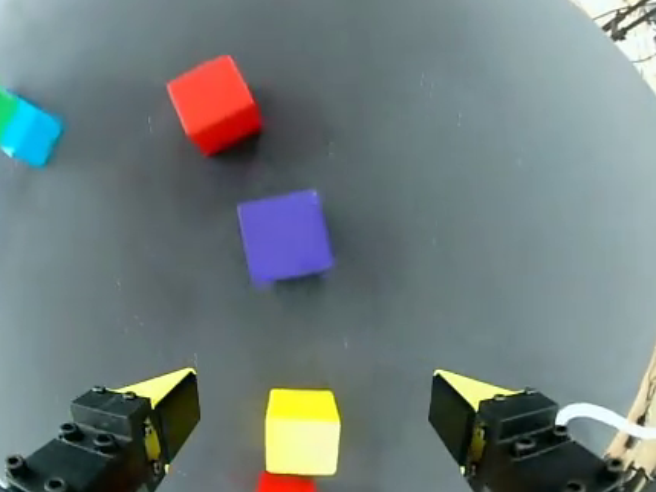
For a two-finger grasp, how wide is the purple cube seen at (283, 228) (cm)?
3.0 centimetres.
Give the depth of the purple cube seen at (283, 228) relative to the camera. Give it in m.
0.117 metres.
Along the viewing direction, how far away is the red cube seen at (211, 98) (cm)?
11.8 centimetres.
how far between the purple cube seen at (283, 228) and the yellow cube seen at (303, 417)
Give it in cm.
7.6 centimetres.
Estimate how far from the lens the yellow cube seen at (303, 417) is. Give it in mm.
119 millimetres.
